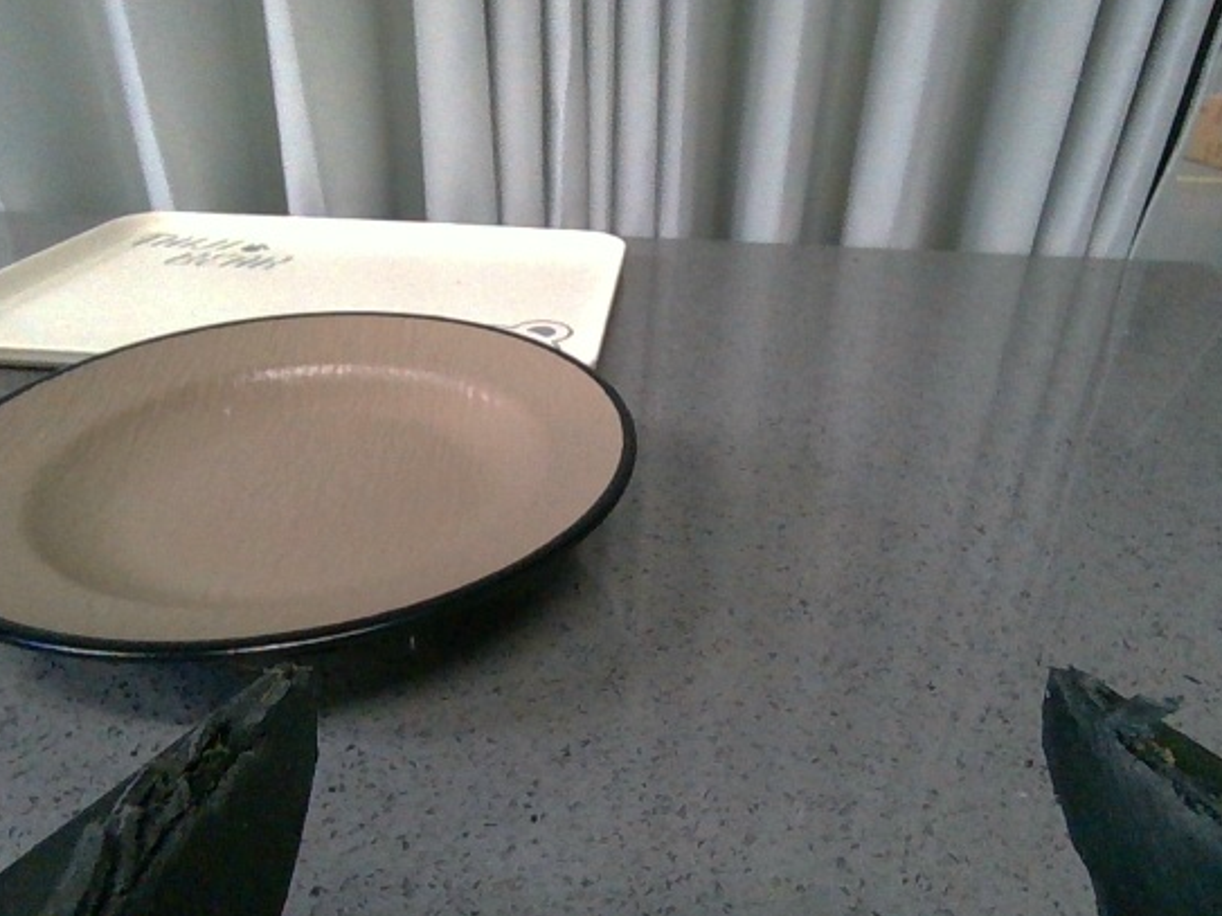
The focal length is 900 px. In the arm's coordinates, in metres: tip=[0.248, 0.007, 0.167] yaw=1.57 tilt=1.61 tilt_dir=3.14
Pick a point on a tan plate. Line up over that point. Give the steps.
Tan plate: pixel (284, 482)
Spot straight below the gripper: below the picture
Gap right in the picture ≈ -0.120 m
Gap up in the picture ≈ 0.212 m
Picture right, in the arm's axes = (cos(yaw), sin(yaw)) = (cos(1.57), sin(1.57)) = (0.001, 1.000)
Picture up, in the arm's axes = (-sin(yaw), cos(yaw)) = (-1.000, 0.001)
Move = gap right * picture right + gap up * picture up = -0.120 * (0.001, 1.000) + 0.212 * (-1.000, 0.001) = (-0.212, -0.120) m
Goal = tip + move = (0.248, 0.007) + (-0.212, -0.120) = (0.036, -0.113) m
Distance to move = sqrt((-0.212)^2 + (-0.120)^2) = 0.244 m
Lined up to begin with (within 0.02 m)? 0.244 >= 0.02, so no
